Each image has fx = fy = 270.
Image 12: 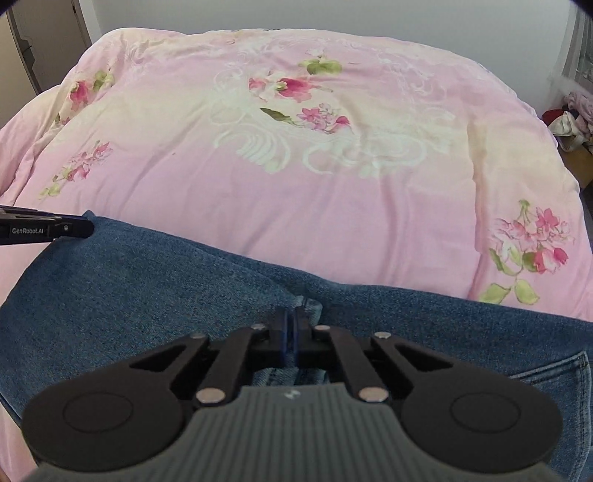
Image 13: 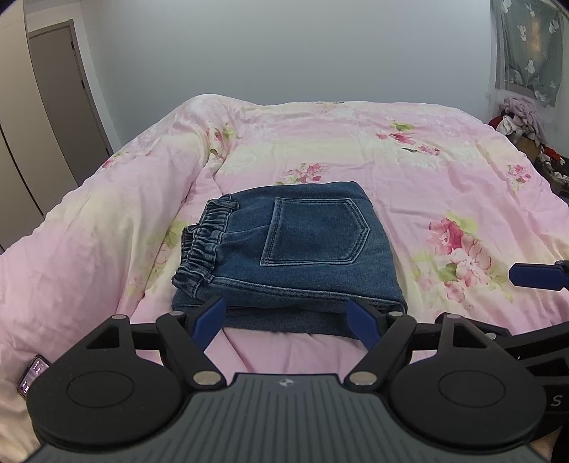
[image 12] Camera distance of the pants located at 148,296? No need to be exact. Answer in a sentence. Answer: The pants located at 148,296 are at a depth of 6 inches.
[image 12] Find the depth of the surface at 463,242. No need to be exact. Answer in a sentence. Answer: Along the camera's viewing axis, the surface at 463,242 is 8 inches out.
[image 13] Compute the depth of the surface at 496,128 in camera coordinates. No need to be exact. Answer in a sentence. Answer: The camera is separated from the surface at 496,128 by 61 inches.
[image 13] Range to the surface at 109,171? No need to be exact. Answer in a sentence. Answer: The photo places the surface at 109,171 at a depth of 20 inches.
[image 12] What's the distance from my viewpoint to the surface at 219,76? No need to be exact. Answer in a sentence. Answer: The photo places the surface at 219,76 at a depth of 15 inches.
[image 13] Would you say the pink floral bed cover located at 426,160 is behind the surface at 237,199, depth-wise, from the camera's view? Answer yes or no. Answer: Yes
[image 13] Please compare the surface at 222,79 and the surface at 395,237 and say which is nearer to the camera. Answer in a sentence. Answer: Between the surface at 222,79 and the surface at 395,237, the one closer to the camera is the surface at 395,237.
